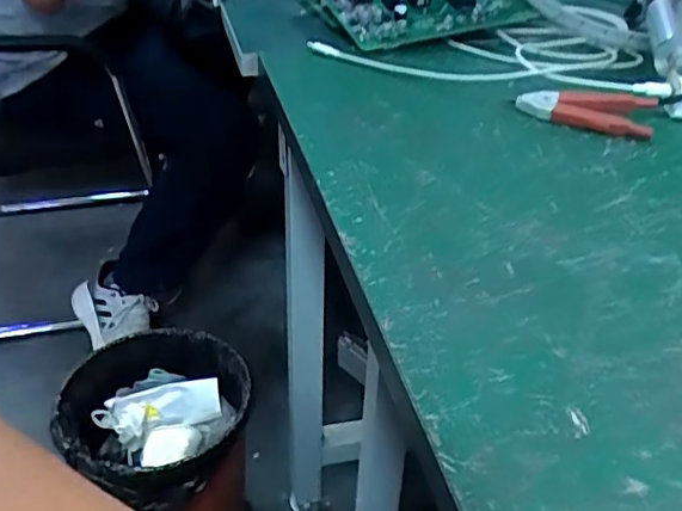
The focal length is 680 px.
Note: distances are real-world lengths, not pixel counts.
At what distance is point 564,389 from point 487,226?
11.7 cm

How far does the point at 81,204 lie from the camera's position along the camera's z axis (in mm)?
2075

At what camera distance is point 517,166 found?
0.41 metres

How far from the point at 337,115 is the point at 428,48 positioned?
185 millimetres

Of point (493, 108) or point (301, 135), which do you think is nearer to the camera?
point (301, 135)

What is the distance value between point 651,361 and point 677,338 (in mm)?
21

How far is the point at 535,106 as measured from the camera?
0.48 meters

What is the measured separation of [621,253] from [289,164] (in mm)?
459

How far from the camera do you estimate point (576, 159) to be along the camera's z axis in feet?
1.40

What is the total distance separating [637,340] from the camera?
0.28 m

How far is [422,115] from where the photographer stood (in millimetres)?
477

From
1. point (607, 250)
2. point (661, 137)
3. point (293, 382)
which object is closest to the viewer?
point (607, 250)

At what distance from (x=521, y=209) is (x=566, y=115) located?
0.467 ft

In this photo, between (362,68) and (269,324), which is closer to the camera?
(362,68)

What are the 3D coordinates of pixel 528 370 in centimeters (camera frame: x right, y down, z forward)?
(7.2, 4.4, 26.4)

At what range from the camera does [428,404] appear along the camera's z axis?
24.6 centimetres

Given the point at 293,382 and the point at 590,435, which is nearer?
the point at 590,435

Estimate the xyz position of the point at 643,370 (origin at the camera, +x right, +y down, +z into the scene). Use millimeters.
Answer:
(117, 45, 267)

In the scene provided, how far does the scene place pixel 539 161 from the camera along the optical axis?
422mm

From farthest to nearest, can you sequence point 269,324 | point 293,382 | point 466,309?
point 269,324 > point 293,382 > point 466,309

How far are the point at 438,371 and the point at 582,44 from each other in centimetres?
46.5

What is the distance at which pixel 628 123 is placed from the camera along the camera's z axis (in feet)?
1.50

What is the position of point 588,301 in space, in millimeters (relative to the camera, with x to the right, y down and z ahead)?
(109, 20, 303)
